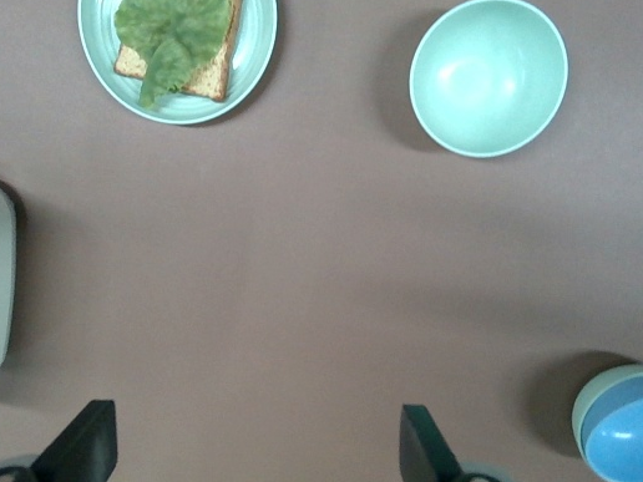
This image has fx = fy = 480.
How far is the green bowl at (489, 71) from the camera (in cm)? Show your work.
Actual size ≈ 13.6 cm
Edges: (435, 23), (543, 130)
Size in pixels = √((543 - 435)² + (130 - 23)²) = 152 px
Distance = focal length × actual size / size in pixels = 480 × 13.6 / 152 = 42.9 cm
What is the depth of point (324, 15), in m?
0.476
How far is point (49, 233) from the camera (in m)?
0.560
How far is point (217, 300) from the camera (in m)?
0.558
